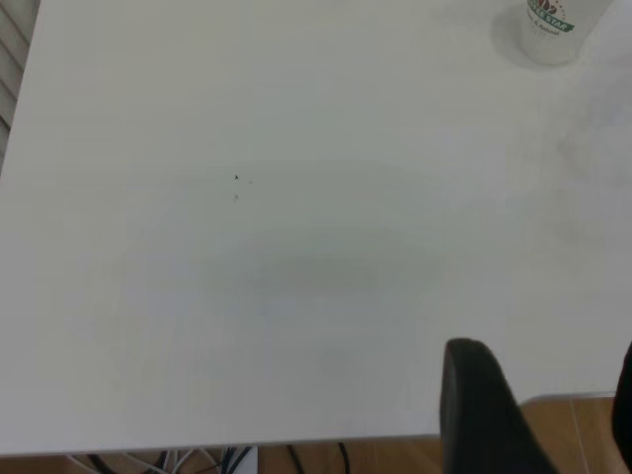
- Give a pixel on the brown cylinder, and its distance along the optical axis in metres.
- I don't see a brown cylinder.
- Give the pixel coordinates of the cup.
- x=553, y=24
